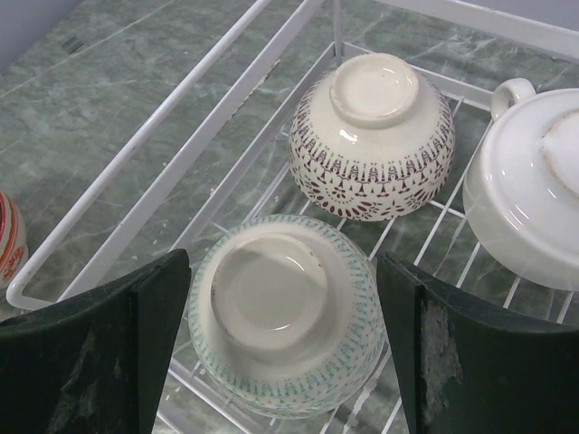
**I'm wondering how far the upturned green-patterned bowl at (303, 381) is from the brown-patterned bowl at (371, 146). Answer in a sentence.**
Going straight from the brown-patterned bowl at (371, 146) to the upturned green-patterned bowl at (303, 381) covers 4.9 in.

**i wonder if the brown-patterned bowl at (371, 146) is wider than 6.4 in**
no

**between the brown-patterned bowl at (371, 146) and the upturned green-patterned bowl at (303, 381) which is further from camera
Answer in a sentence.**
Looking at the brown-patterned bowl at (371, 146) and the upturned green-patterned bowl at (303, 381), the one further back is the brown-patterned bowl.

